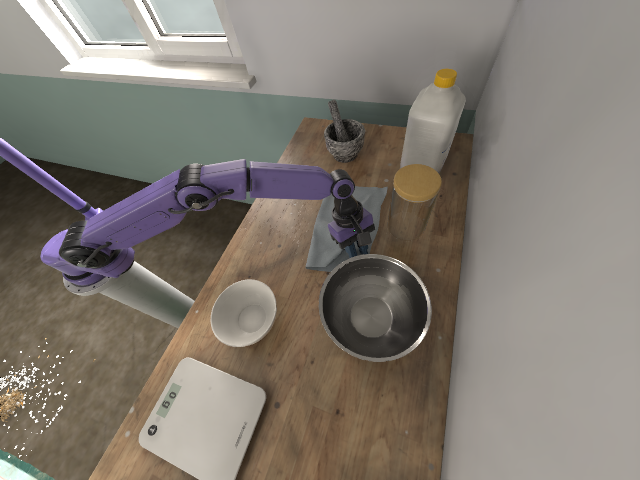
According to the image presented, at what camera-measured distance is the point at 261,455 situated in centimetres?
50.6

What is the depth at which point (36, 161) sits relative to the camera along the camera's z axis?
278.8cm

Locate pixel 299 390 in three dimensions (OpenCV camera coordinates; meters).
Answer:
(-0.043, 0.313, 0.557)

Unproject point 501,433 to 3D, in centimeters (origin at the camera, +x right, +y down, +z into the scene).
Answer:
(20.9, 22.2, 30.8)

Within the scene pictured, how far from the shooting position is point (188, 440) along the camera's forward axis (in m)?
0.518

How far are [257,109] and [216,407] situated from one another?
1244 mm

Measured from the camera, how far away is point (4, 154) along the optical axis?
0.631 m

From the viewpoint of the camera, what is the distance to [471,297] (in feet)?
1.739

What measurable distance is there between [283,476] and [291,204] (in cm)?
64.1

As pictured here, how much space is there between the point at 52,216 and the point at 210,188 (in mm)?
2799

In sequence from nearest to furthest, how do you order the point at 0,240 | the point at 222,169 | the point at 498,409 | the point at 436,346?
1. the point at 498,409
2. the point at 222,169
3. the point at 436,346
4. the point at 0,240

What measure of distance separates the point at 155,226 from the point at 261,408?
0.414 meters

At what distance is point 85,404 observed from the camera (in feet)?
4.774

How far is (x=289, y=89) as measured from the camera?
45.69 inches

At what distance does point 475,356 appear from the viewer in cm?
43.9

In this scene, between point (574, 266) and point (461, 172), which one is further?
point (461, 172)

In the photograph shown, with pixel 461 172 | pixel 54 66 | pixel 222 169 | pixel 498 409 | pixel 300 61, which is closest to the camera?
pixel 498 409

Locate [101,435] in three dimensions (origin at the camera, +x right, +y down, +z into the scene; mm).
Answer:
(-1114, 997, 1366)

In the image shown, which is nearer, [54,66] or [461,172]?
[461,172]

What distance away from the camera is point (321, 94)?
1.130m

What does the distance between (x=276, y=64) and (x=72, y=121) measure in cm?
186.5

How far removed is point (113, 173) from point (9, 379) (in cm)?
169.2

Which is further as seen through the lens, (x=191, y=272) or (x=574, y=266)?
(x=191, y=272)
